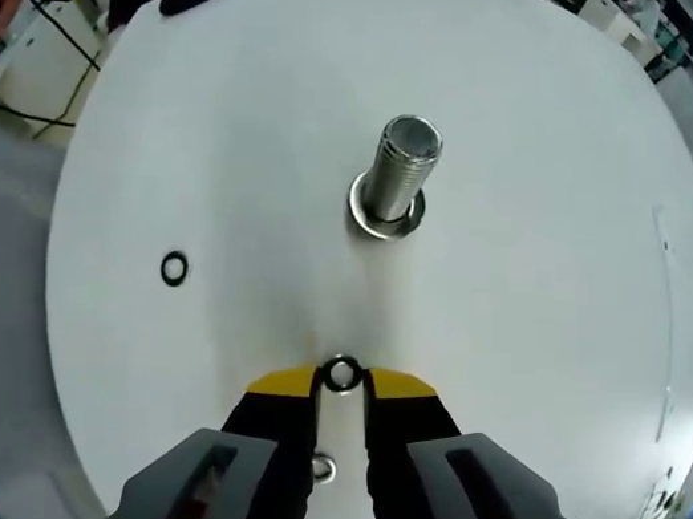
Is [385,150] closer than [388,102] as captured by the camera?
Yes

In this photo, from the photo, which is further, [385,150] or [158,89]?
[158,89]

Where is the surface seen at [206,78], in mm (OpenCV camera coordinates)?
(-100, -130, 155)

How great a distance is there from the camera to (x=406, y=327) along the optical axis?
0.129 m

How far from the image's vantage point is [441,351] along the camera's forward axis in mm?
128

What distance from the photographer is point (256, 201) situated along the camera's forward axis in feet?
0.451

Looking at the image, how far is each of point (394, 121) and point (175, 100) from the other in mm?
170

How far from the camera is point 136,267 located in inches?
4.99

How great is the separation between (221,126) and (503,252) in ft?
0.593

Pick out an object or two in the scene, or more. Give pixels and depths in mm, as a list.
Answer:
- small washer (340, 373): 123 mm

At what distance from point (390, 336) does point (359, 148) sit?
0.100 meters

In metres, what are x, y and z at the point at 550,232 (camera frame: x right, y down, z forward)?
(0.129, -0.015, 0.143)

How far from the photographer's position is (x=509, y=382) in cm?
12.5

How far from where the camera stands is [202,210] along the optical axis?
0.135 metres

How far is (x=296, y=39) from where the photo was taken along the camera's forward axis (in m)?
0.165

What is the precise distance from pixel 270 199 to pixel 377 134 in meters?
0.071

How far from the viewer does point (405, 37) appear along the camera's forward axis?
17.1cm

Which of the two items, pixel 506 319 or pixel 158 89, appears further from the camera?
pixel 158 89
